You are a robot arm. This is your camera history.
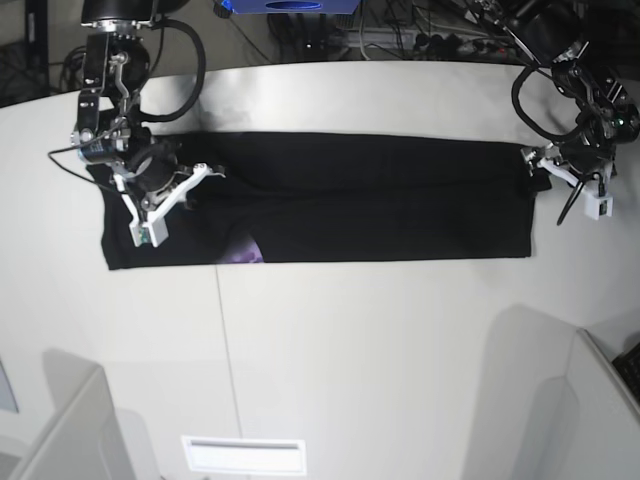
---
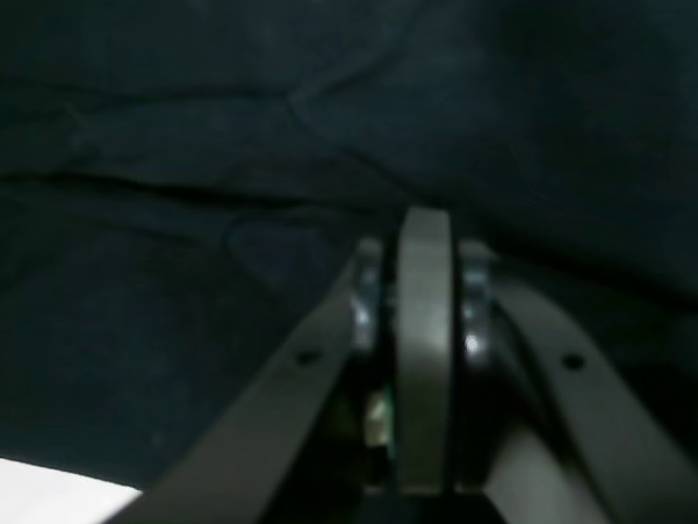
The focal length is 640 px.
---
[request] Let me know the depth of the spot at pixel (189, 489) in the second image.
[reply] 7 cm
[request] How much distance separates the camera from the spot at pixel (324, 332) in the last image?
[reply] 9 cm
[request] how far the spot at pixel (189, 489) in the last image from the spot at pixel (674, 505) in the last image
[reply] 5 cm
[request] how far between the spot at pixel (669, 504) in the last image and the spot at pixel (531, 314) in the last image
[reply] 4 cm
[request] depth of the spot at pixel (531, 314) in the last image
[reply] 9 cm
